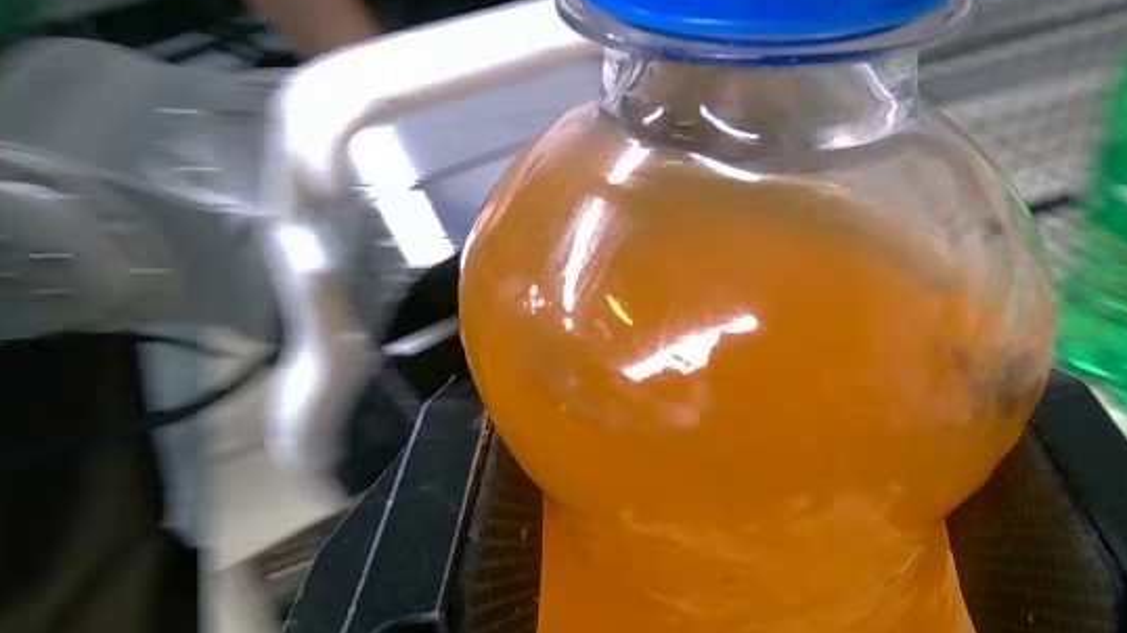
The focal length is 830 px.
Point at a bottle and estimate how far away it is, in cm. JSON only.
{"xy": [761, 302], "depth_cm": 6.1}
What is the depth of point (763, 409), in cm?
6.1
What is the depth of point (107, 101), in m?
0.18
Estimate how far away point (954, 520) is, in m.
0.09
